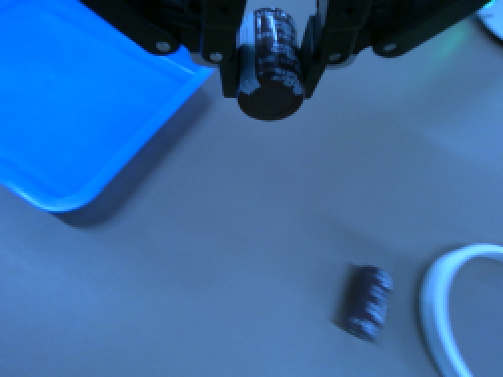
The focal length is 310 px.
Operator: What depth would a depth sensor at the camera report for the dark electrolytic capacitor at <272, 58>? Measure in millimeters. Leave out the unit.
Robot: 128
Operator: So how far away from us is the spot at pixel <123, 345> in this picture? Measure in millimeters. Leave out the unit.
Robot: 255
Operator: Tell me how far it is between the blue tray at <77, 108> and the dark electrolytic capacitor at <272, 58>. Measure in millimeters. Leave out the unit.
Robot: 310
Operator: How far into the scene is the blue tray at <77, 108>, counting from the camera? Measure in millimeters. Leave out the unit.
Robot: 353
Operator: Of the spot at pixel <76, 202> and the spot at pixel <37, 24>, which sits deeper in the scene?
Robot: spot at pixel <37, 24>
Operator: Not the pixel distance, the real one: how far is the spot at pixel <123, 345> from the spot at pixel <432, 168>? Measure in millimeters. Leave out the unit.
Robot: 391
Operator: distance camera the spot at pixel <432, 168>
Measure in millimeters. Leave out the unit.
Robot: 379
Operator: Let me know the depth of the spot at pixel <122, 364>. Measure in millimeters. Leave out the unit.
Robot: 249
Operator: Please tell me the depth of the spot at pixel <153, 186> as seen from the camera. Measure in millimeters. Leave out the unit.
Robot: 323
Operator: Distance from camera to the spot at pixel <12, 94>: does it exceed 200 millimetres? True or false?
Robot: true
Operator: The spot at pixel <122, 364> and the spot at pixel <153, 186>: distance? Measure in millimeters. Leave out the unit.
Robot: 164
